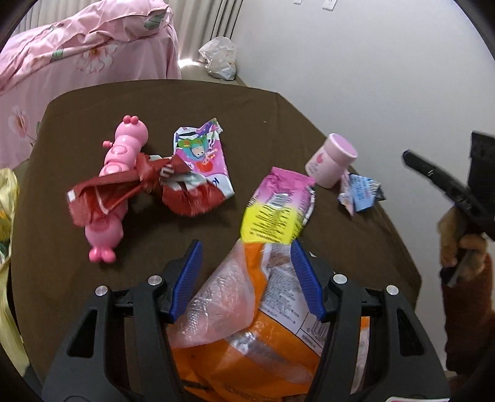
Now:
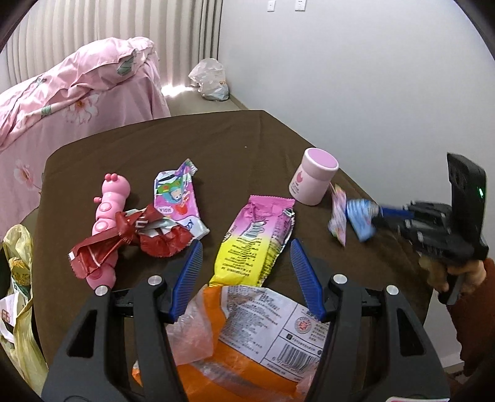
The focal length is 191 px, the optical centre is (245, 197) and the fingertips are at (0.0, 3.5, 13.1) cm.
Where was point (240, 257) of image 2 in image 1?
[269, 223]
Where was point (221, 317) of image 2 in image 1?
[262, 278]
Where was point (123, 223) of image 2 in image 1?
[147, 167]
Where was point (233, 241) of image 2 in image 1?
[259, 207]
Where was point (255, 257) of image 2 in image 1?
[285, 225]
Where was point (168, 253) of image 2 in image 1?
[190, 213]
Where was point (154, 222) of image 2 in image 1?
[179, 174]
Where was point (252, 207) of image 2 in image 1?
[275, 178]
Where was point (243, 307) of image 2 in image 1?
[279, 269]
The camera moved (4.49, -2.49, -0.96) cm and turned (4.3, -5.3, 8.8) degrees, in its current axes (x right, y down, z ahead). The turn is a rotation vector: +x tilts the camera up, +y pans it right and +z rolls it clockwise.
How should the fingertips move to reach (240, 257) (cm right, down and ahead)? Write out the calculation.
In image 1: (269, 223)
Lens distortion: small
With the camera's turn undone = (269, 223) rotated by (-4.3, 5.3, -8.8) degrees = (293, 233)
Parallax in x = 293 - 240 = 53 px
Pixels from centre = 293 - 245 = 48 px
Depth = (focal length × move right - pixels from centre × move ahead) / parallax = (191 × 4.49 - 48 × (-0.96)) / 53 = (857.59 - (-46.08)) / 53 = 903.67 / 53 = 17.1 cm
Right of the camera = (x - centre x) × depth / focal length = (240 - 245) × 17.1 / 191 = -0.4 cm
Down from the camera = (y - centre y) × depth / focal length = (257 - 197) × 17.1 / 191 = 5.4 cm
Offset = (right, down, depth) - fingertips = (-0.4, 5.4, 17.1) - (0.0, 3.5, 13.1) = (-0.4, 1.9, 4.0) cm
Between the fingers? no
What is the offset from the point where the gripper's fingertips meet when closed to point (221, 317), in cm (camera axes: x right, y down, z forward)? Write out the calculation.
In image 1: (262, 278)
Lens distortion: too large to triangulate
Estimated depth ≈ 11.8 cm
Right of the camera ≈ -1.7 cm
Down from the camera ≈ 8.7 cm
Offset = (right, down, depth) - fingertips = (-1.7, 8.7, 11.8) - (0.0, 3.5, 13.1) = (-1.7, 5.2, -1.3) cm
Between the fingers? no
